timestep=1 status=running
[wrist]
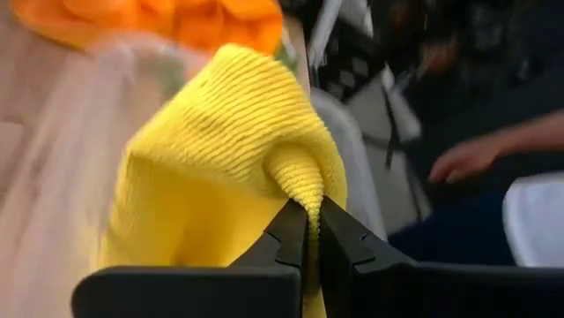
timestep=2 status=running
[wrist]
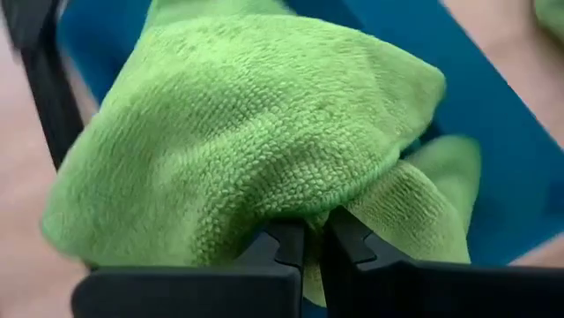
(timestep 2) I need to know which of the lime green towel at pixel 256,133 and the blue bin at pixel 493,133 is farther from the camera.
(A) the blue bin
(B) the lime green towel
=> (A) the blue bin
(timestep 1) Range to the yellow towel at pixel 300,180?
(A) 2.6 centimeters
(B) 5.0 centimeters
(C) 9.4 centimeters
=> (C) 9.4 centimeters
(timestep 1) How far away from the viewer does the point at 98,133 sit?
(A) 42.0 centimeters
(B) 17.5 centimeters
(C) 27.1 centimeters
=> (C) 27.1 centimeters
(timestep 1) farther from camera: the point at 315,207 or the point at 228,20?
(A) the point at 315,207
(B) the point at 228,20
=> (B) the point at 228,20
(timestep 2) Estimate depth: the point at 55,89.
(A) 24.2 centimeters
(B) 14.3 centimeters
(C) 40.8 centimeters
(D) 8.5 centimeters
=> (A) 24.2 centimeters
